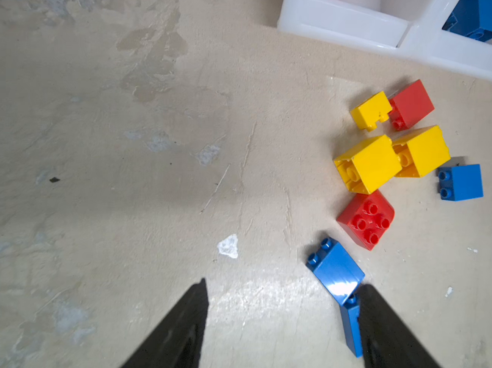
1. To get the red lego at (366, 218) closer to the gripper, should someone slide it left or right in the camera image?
left
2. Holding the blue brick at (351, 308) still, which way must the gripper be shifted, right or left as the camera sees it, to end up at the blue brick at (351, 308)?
right
